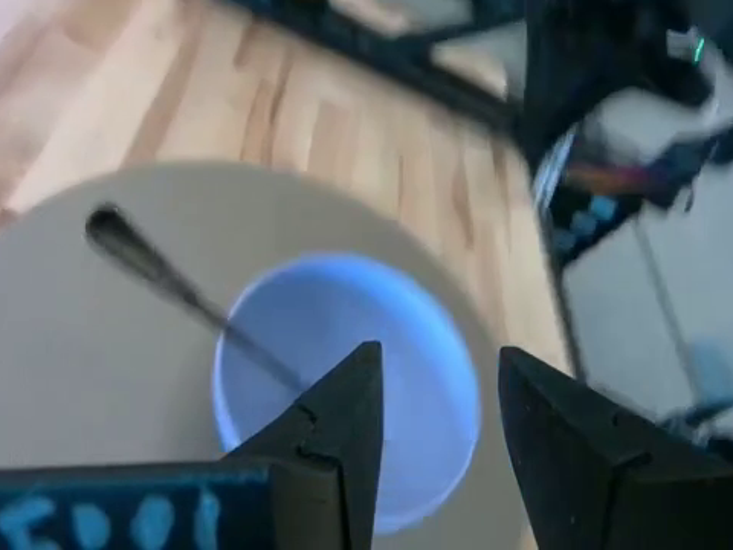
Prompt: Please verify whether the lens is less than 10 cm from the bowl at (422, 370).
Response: No

